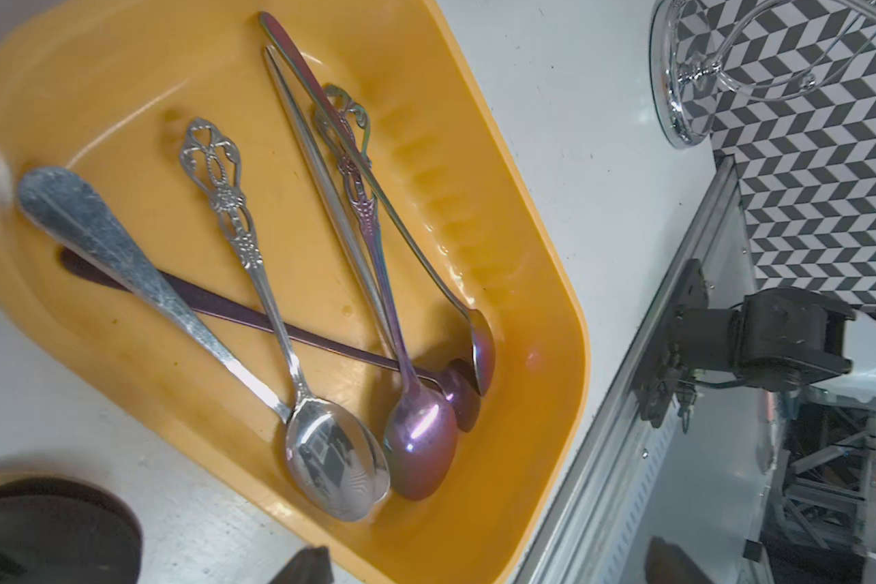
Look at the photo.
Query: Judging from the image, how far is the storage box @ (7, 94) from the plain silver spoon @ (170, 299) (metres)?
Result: Approximately 0.080 metres.
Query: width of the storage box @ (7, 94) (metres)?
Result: Approximately 0.179 metres.
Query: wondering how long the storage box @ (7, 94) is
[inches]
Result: Approximately 10.1 inches.
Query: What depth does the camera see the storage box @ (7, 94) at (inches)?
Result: Approximately 4.1 inches.
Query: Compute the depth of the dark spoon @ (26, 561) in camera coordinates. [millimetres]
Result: Approximately 141 millimetres.
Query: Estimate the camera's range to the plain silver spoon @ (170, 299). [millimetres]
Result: Approximately 170 millimetres.
